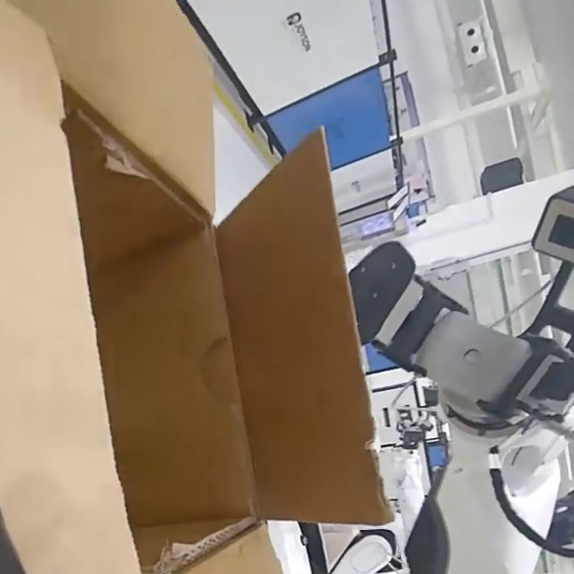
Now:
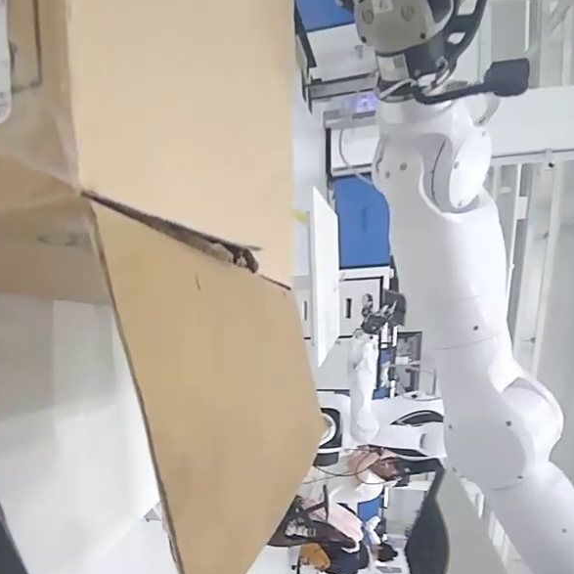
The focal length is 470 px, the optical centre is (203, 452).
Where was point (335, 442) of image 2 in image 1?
[395, 564]
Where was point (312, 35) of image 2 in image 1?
hidden
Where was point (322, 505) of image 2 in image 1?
out of view
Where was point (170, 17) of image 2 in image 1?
out of view
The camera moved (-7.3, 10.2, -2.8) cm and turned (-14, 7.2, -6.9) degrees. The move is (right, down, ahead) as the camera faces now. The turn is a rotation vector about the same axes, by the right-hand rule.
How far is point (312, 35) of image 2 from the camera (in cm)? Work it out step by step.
Same point in image 1: hidden, so can't triangulate
Depth by eye ≈ 432.0 cm
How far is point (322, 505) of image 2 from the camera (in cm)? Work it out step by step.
Same point in image 1: out of view, so can't triangulate
Depth by eye ≈ 270.4 cm
